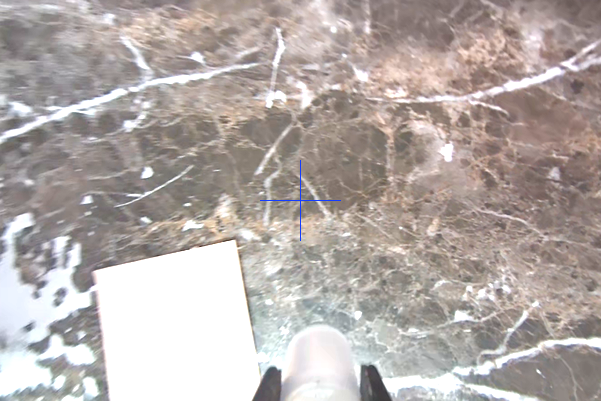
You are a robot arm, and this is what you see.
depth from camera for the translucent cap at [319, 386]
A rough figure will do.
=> 8 centimeters
